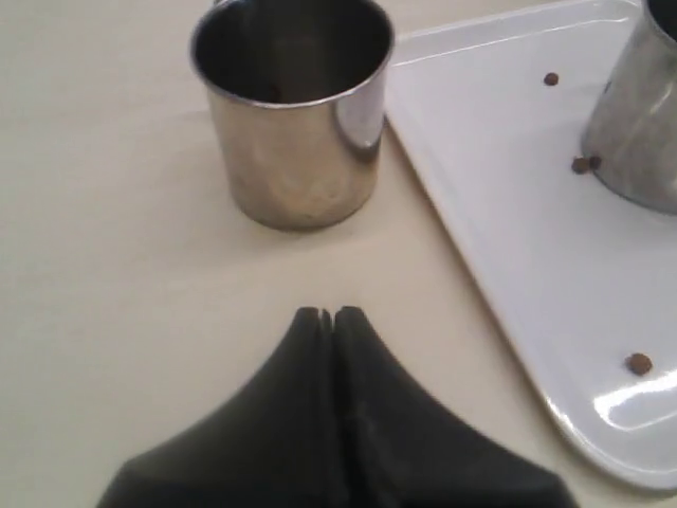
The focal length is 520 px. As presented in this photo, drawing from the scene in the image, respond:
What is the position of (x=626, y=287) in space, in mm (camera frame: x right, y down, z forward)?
(124, 24, 223)

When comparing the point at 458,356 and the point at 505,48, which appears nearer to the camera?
the point at 458,356

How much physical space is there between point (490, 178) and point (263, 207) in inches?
4.53

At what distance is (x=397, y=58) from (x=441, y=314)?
174 mm

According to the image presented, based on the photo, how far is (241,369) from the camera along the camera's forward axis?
0.207 metres

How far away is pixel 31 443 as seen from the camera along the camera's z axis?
7.61 inches

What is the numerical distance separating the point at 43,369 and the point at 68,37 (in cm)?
24.6

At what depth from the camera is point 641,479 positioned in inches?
6.90

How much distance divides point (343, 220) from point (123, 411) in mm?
123

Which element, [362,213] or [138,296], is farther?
[362,213]

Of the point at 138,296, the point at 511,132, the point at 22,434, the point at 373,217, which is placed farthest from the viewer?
the point at 511,132

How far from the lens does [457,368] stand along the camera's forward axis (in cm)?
20.4

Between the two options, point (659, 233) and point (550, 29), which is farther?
point (550, 29)

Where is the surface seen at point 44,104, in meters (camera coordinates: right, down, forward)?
(-0.174, -0.075, 0.315)

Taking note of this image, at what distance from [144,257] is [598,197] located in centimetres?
21.8

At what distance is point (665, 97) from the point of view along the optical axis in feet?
0.696

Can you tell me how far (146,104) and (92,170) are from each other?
0.057m

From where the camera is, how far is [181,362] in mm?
210

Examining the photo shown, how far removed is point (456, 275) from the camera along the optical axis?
0.230m

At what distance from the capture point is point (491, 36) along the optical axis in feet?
1.099

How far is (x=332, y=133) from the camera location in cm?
20.5

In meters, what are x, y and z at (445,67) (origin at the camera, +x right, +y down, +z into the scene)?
(0.067, -0.100, 0.321)

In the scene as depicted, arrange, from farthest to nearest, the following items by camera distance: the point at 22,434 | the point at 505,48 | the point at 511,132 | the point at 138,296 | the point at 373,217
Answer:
the point at 505,48 > the point at 511,132 > the point at 373,217 > the point at 138,296 > the point at 22,434
